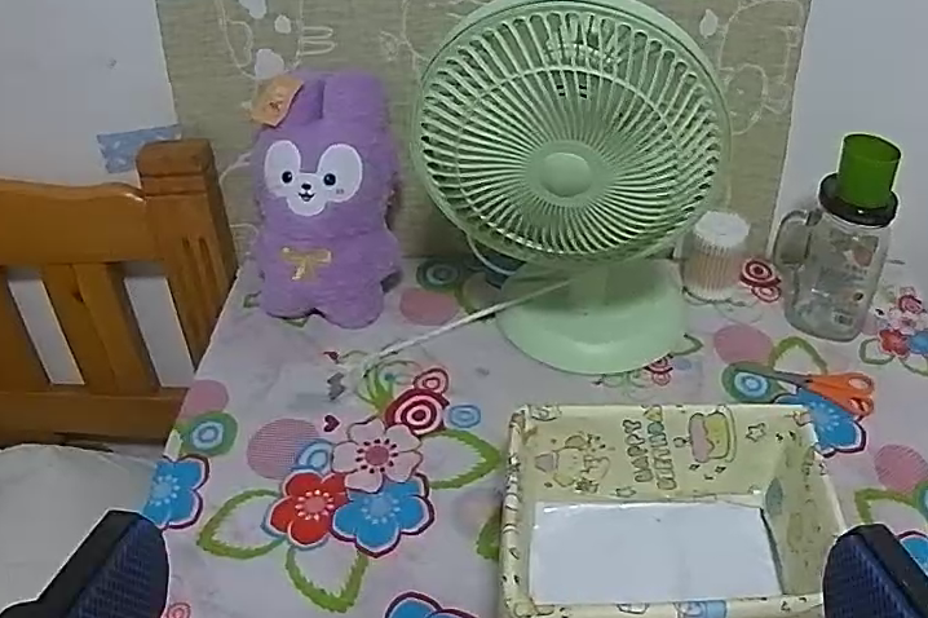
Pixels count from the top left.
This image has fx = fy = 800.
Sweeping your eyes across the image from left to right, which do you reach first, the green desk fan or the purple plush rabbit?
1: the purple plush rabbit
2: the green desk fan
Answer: 1
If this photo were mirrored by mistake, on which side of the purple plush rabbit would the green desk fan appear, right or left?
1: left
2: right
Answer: 1
